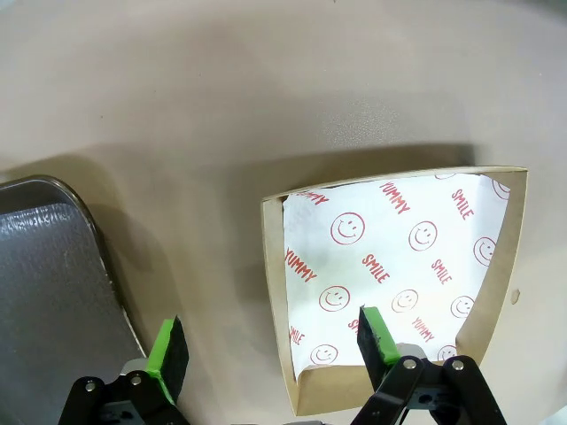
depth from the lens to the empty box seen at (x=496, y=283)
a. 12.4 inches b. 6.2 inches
b
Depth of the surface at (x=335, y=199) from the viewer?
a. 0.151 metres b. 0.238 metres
a
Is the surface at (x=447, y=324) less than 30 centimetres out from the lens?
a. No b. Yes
b
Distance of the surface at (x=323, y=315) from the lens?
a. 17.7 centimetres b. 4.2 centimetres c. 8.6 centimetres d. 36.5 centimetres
a
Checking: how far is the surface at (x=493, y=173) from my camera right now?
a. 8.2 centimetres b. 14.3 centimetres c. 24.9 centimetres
b
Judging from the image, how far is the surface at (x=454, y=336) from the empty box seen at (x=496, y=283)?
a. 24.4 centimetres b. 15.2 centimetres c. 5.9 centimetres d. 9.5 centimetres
c
